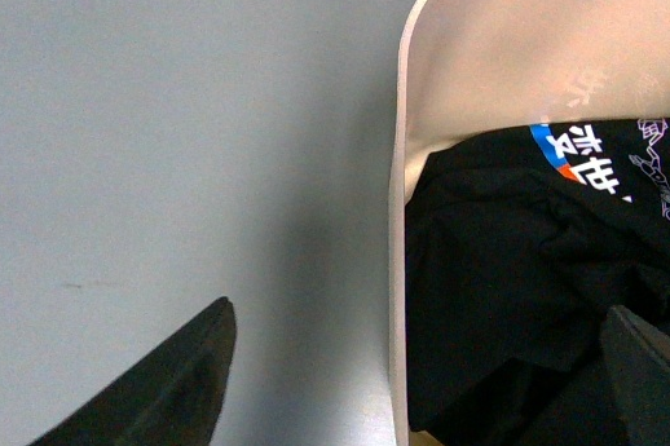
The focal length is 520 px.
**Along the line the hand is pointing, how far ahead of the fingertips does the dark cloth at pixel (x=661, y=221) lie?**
8.2 inches

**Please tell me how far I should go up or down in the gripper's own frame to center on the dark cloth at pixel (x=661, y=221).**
3.9 inches down

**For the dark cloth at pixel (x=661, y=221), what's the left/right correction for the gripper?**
7.2 inches right

